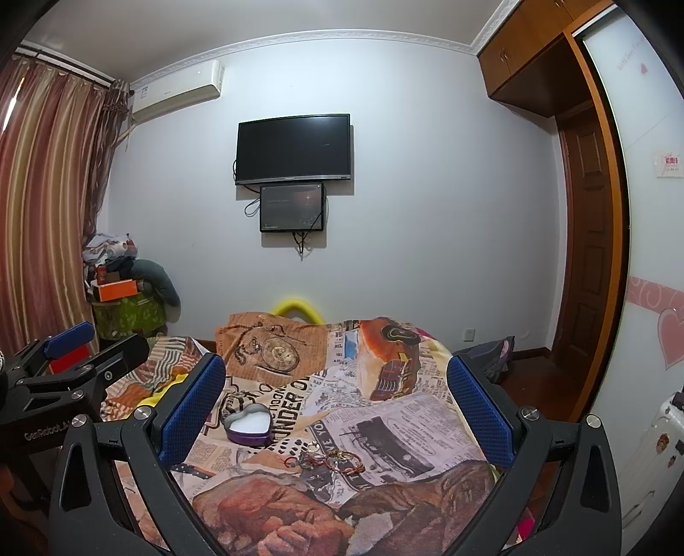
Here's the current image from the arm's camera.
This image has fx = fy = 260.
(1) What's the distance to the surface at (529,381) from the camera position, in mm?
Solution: 1422 millimeters
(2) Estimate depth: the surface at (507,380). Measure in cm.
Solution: 149.2 centimeters
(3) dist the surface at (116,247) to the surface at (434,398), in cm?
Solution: 202.1 centimeters
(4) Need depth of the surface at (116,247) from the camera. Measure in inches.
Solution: 54.5 inches
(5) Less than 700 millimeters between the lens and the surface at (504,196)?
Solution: No
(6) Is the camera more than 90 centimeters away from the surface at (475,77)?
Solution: Yes
